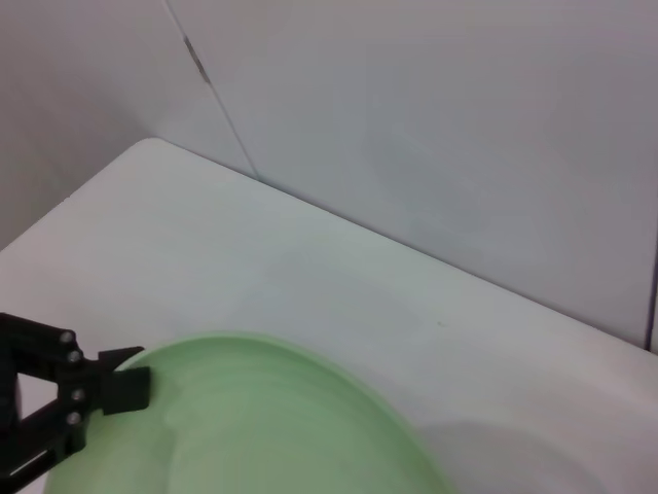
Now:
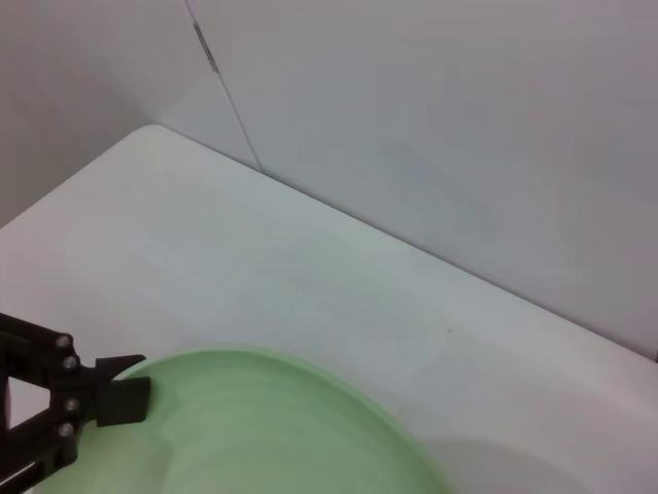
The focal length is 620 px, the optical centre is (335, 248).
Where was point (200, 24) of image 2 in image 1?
[191, 38]
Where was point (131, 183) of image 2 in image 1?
[130, 195]
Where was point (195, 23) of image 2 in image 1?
[185, 37]
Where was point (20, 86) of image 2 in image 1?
[20, 106]
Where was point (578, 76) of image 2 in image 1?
[546, 75]
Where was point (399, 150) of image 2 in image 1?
[385, 152]
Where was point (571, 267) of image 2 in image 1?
[554, 258]
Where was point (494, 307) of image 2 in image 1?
[484, 300]
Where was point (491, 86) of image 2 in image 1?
[467, 88]
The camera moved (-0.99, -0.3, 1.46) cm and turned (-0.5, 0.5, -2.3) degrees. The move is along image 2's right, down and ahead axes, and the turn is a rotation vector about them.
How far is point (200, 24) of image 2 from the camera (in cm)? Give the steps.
Same point in image 1: (191, 38)
Lens distortion: small
With the camera's turn undone = (191, 38) rotated by (0.5, -0.5, 2.3) degrees = (194, 26)
Shift in x = 194 - 200 = -6 px, too small to triangulate
Depth by eye ≈ 52.4 cm
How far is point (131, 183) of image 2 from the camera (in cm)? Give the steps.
Same point in image 1: (130, 195)
Lens distortion: small
With the camera's turn undone = (130, 195) rotated by (0.5, -0.5, 2.3) degrees = (126, 181)
Shift in x = 126 - 131 = -5 px, too small to triangulate
Depth by eye ≈ 69.2 cm
